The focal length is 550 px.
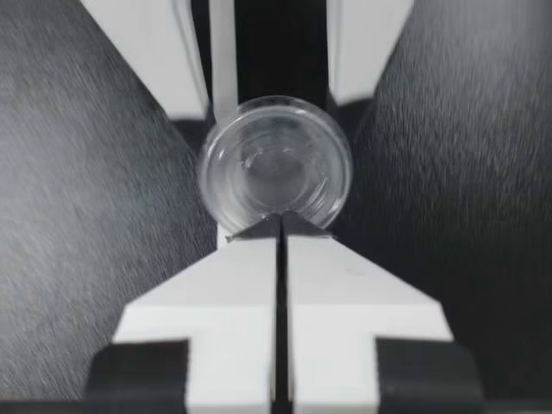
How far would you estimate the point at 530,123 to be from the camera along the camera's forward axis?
0.188 meters

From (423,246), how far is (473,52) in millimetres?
71

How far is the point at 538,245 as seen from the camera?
0.185 metres

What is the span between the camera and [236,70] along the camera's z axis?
19.5 centimetres

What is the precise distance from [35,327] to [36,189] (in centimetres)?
4.7

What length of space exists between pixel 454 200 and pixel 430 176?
0.038ft

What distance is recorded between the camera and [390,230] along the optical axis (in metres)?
0.187

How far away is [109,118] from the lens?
192mm

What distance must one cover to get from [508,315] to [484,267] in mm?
17

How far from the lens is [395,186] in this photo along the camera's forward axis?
7.43 inches

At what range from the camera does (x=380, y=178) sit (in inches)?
7.45

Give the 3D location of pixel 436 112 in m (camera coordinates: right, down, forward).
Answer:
(0.057, -0.036, 0.191)

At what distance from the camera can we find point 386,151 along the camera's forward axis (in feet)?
0.625

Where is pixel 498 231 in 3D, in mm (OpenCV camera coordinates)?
(76, 6, 186)

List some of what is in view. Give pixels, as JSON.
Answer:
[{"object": "lid", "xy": [276, 164]}]
